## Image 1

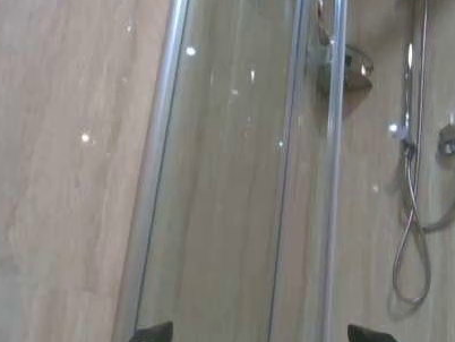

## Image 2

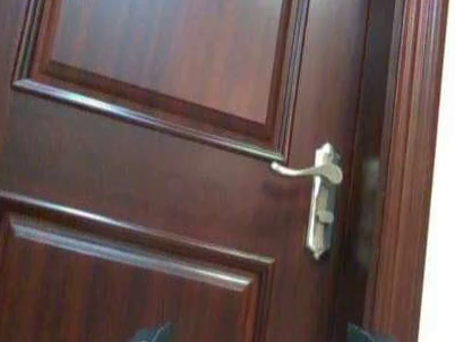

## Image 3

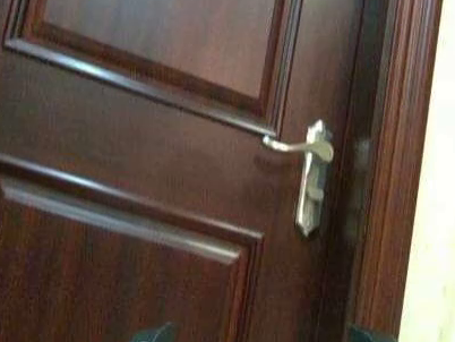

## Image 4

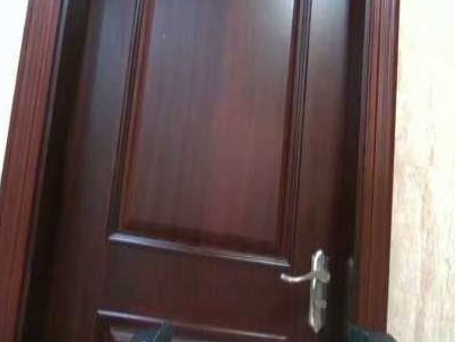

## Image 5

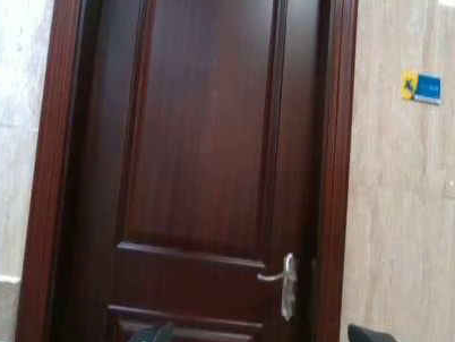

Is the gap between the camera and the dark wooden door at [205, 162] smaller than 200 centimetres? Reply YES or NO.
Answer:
YES.
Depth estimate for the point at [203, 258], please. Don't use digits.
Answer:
One hundred seven centimetres.
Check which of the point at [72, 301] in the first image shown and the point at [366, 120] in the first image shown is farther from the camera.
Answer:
The point at [366, 120] in the first image shown.
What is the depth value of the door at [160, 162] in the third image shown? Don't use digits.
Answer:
Sixty-one centimetres.
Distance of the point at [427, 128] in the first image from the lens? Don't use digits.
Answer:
One hundred thirty-five centimetres.
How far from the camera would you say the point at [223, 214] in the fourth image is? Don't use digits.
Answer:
Ninety centimetres.
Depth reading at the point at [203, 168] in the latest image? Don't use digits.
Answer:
One hundred eleven centimetres.
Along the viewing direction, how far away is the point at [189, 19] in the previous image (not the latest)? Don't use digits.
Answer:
Ninety-seven centimetres.
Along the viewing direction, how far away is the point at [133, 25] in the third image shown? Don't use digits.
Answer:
Sixty-two centimetres.
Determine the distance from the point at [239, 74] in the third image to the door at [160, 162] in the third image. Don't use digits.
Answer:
Seventeen centimetres.
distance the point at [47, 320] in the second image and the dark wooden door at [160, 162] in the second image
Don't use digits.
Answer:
Twenty-five centimetres.
